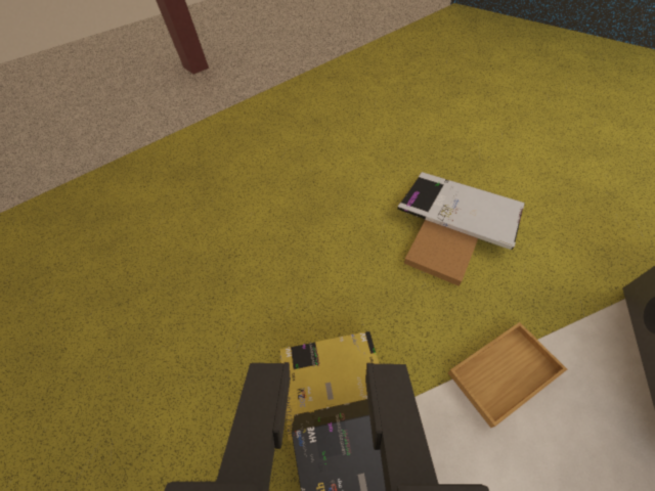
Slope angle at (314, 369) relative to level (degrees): 0
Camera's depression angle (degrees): 53
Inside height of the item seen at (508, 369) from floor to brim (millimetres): 8
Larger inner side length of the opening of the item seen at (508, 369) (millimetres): 80
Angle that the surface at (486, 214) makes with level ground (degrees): 9
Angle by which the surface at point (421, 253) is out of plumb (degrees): 90
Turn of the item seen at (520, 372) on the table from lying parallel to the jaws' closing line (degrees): 30
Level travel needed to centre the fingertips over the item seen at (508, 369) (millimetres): 151
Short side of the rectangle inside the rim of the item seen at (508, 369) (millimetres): 45
